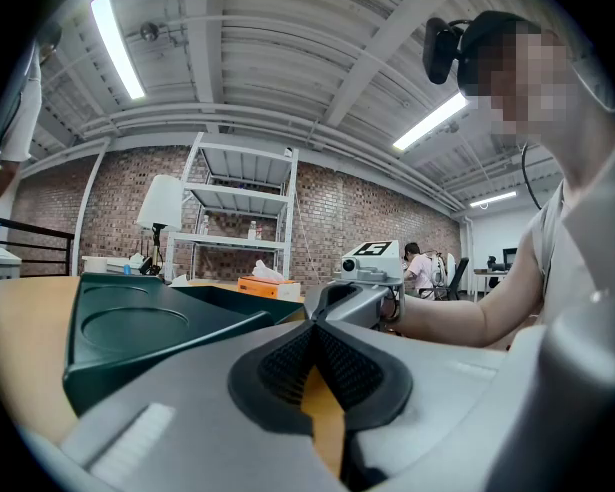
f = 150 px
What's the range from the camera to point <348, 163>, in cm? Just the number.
226.3
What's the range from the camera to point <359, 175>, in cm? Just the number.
233.2
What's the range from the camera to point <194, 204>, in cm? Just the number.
144.4
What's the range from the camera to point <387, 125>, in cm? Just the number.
174.6
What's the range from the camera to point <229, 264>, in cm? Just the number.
150.9
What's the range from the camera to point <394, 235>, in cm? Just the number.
243.8
